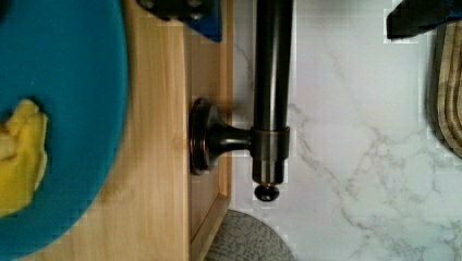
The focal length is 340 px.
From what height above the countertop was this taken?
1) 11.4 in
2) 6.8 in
1
